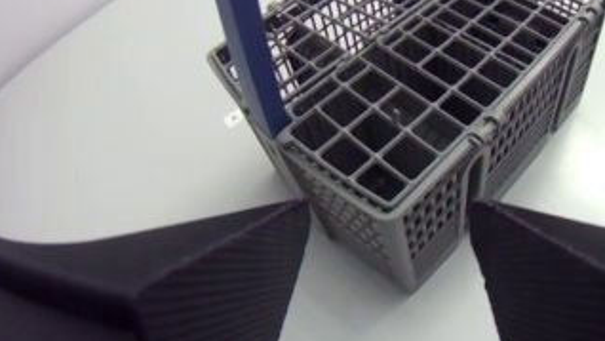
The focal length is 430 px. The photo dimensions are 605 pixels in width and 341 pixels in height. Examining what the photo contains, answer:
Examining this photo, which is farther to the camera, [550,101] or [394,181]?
[550,101]

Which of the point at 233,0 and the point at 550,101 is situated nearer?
the point at 233,0

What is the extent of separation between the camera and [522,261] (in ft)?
0.245

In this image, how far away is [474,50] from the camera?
18.6cm

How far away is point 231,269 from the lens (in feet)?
0.239

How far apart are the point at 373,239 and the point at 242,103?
0.093m

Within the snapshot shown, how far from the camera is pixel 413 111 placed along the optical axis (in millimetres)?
181

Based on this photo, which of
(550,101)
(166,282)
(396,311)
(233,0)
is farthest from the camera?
(396,311)

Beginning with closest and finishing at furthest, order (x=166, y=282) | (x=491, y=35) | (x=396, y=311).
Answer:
1. (x=166, y=282)
2. (x=491, y=35)
3. (x=396, y=311)

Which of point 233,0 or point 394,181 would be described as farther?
point 394,181

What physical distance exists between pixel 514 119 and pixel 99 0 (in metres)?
0.625

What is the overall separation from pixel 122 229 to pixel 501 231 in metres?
0.322

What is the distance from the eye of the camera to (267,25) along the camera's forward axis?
238 millimetres

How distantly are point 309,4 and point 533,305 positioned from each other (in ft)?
0.700

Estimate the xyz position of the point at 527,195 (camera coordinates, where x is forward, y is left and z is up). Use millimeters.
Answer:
(261, -149, -21)

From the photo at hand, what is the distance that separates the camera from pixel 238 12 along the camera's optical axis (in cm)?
13.8

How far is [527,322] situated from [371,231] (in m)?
0.116

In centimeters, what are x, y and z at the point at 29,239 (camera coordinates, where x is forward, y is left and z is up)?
(36.3, 27.2, -7.8)

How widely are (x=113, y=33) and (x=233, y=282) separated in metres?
0.548

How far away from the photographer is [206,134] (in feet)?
1.220

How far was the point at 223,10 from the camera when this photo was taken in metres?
0.143

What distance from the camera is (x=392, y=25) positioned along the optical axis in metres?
0.208

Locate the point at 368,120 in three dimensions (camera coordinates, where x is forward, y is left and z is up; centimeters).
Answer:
(18.0, -2.8, 2.1)
